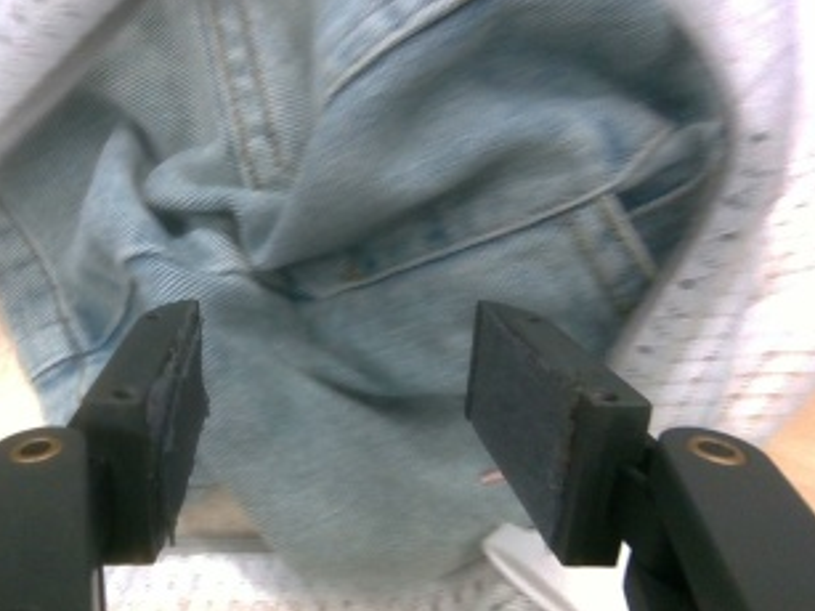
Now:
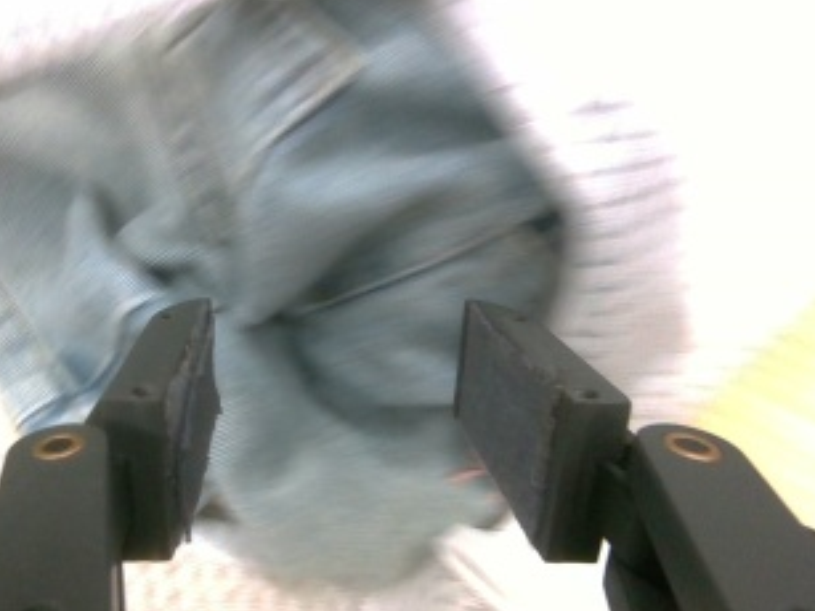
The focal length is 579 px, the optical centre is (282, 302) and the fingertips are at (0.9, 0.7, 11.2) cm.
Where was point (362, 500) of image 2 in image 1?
[391, 493]
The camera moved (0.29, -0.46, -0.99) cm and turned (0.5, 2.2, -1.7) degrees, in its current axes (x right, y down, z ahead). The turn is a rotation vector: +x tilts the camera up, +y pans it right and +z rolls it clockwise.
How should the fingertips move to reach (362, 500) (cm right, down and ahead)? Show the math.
Same point in image 1: (391, 493)
Lens distortion: small
With the camera's turn undone = (391, 493) rotated by (-0.5, -2.2, 1.7) degrees = (363, 500)
Parallax in x = 363 - 362 = 1 px, too small to triangulate
Estimated depth ≈ 13.7 cm
Right of the camera = (x - centre x) * depth / focal length = (362 - 282) * 13.7 / 579 = 1.9 cm
Down from the camera = (y - centre y) * depth / focal length = (500 - 302) * 13.7 / 579 = 4.7 cm
Offset = (right, down, depth) - fingertips = (1.9, 4.7, 13.7) - (0.9, 0.7, 11.2) = (1.0, 4.0, 2.5) cm
Between the fingers? no
